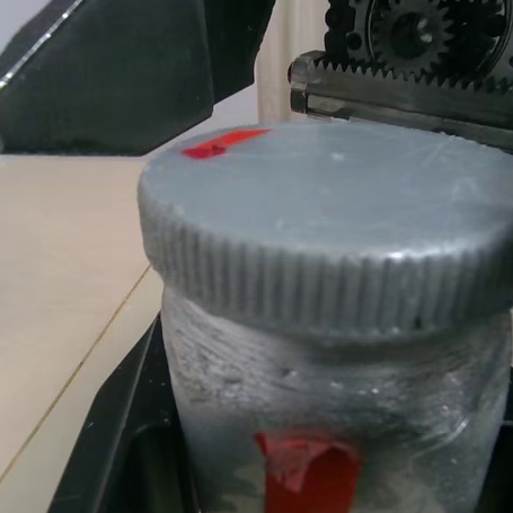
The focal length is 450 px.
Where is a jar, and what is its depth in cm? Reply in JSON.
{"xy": [371, 369], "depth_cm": 5.1}
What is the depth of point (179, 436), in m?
0.063
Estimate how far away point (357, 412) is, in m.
0.053
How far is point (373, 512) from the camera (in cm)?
5.8
